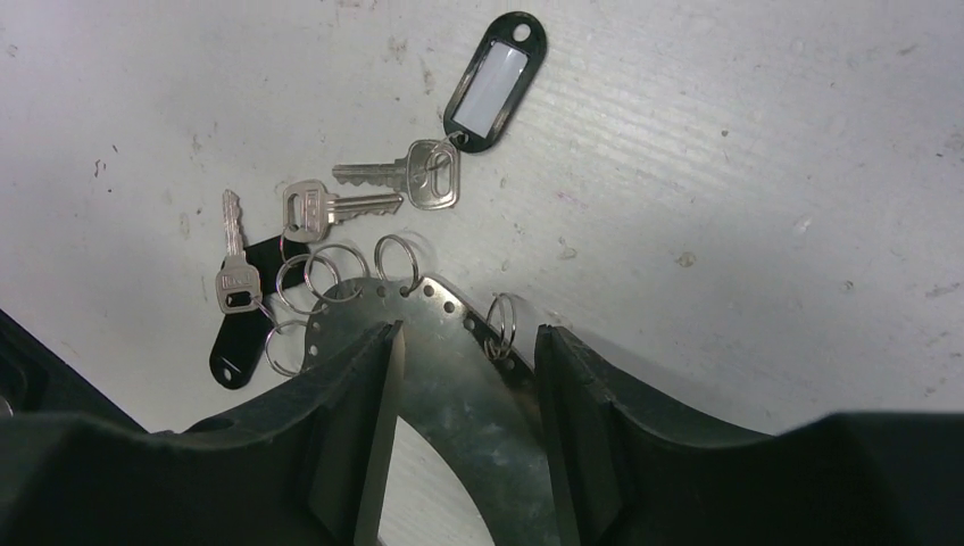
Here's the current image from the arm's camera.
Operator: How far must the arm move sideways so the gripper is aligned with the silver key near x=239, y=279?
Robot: left: 9.9 cm
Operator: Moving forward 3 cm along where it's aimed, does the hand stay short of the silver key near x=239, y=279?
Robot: yes
